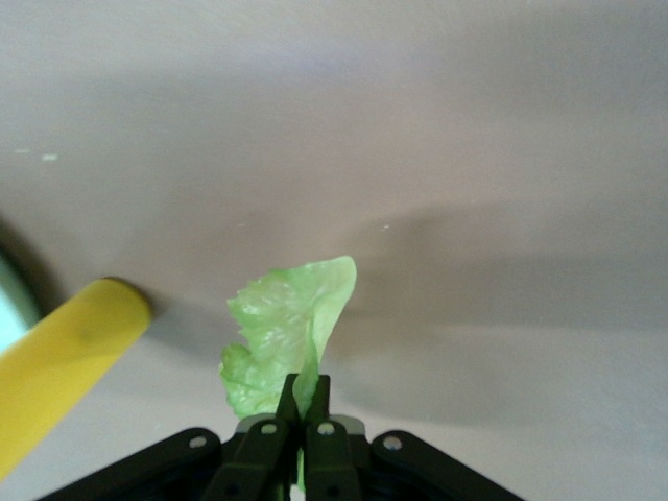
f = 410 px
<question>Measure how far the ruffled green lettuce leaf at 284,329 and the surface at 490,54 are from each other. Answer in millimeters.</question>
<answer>Just about 136 mm.</answer>
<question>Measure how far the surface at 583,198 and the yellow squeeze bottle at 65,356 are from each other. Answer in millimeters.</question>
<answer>Just about 265 mm.</answer>
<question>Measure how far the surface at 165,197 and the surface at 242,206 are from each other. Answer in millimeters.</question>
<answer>Just about 45 mm.</answer>
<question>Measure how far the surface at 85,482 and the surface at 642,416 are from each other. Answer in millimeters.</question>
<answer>Just about 266 mm.</answer>
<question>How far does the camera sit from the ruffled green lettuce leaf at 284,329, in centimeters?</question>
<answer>It's 17.4 cm away.</answer>
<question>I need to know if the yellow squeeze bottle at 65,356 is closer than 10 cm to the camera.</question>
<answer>No.</answer>
